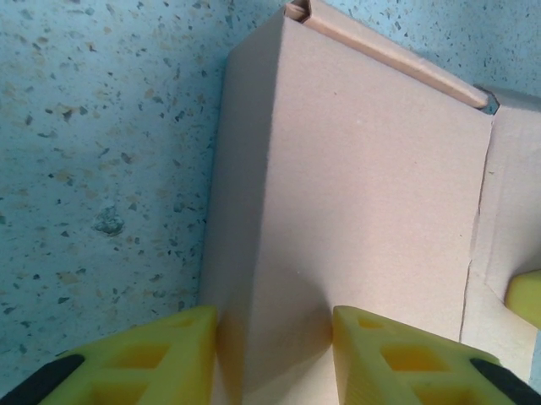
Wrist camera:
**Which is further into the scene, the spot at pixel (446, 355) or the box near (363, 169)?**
the box near (363, 169)

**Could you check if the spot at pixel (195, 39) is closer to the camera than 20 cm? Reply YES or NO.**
YES

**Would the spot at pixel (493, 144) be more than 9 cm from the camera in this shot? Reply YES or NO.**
YES

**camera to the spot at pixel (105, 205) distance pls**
9.6 cm

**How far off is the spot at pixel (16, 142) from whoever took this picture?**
8.4 cm

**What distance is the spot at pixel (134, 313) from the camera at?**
10.2 cm

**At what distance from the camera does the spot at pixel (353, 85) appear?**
9.1 cm

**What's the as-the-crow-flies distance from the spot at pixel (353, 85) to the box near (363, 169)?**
2.4 cm

